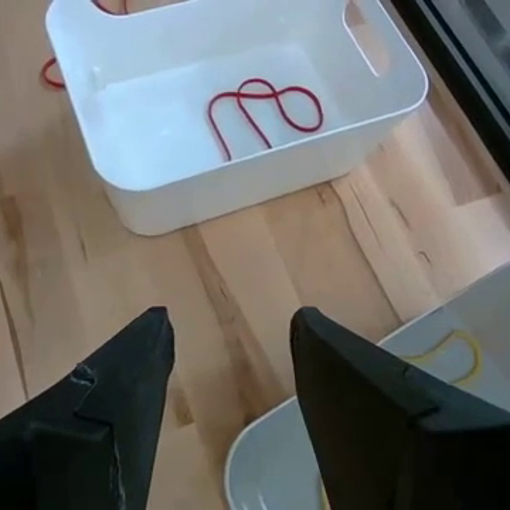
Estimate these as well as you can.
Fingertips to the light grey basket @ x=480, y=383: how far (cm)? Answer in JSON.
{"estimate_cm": 24.4}
